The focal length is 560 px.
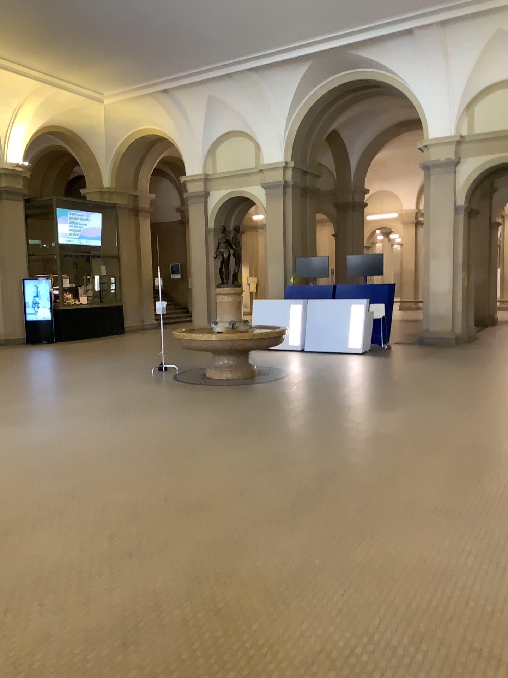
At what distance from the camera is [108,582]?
2988mm

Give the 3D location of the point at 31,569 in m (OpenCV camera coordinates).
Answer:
(-1.24, 1.33, 3.14)

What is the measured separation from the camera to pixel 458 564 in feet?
10.2

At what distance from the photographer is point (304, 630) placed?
2.55 meters

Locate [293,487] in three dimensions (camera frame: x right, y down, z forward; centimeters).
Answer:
(31, 118, 427)

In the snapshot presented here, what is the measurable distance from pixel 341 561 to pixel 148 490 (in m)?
1.71

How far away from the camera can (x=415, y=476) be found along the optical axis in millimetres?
4406

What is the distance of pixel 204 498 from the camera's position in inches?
162

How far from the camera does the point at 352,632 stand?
99.6 inches

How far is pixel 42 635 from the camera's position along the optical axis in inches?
100

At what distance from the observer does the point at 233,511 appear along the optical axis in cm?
387

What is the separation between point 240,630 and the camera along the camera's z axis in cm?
256

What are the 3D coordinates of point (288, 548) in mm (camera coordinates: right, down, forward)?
(211, 1287, 3340)

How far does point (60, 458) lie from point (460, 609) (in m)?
3.54
